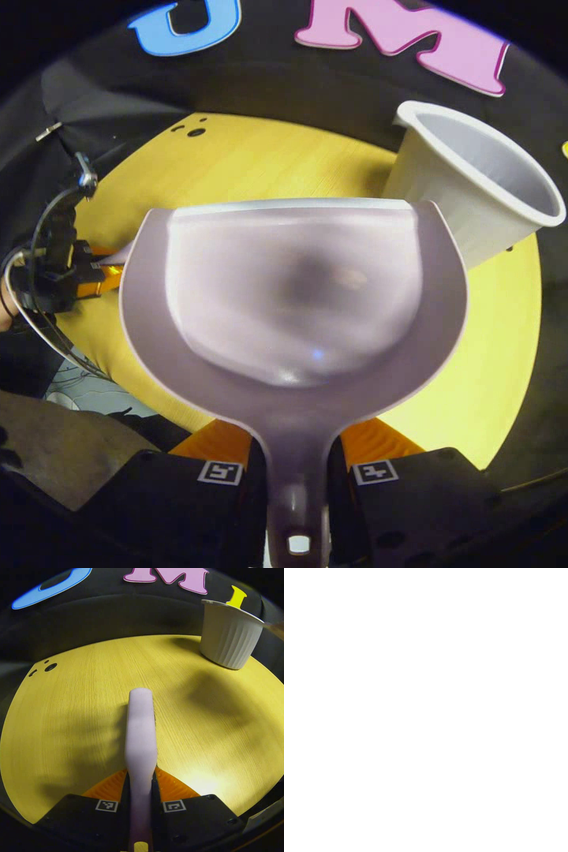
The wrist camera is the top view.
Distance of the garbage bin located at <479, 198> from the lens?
about 17.7 centimetres

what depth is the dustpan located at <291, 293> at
about 16.1 centimetres

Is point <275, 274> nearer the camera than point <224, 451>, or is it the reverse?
point <224, 451>

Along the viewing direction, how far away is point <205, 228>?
about 17.6 centimetres

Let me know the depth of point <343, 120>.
about 49.5 centimetres

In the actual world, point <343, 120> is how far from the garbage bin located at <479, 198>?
about 49.0 centimetres

